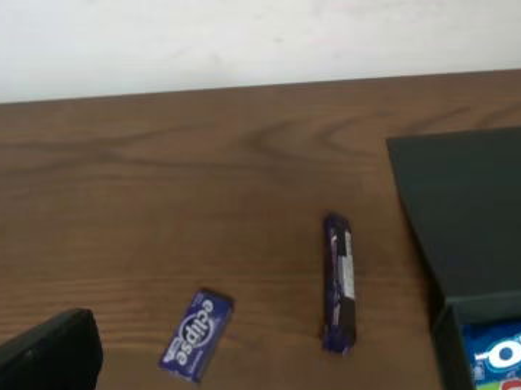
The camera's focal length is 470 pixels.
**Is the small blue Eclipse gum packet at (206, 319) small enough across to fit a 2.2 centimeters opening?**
no

